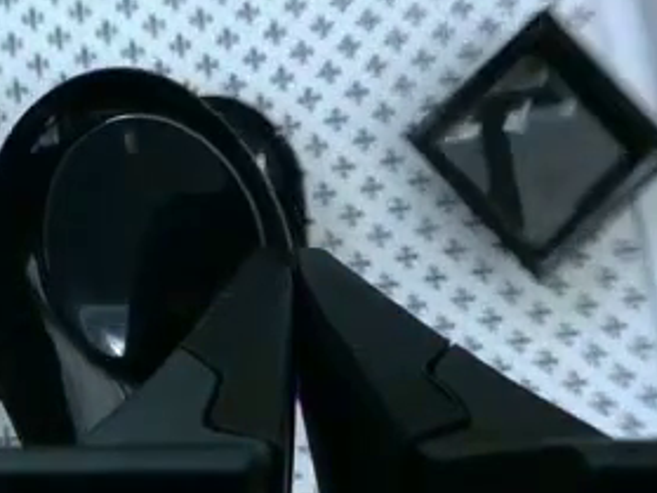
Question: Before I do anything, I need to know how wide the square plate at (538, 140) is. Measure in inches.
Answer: 2.4 inches, roughly.

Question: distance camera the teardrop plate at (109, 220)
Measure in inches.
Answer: Roughly 5.4 inches.

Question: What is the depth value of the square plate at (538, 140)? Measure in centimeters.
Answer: 24.4 centimeters, roughly.

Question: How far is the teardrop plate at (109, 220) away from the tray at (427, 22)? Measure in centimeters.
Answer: That's roughly 16.2 centimeters.

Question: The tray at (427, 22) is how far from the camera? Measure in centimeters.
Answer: I'd estimate 26.1 centimeters.

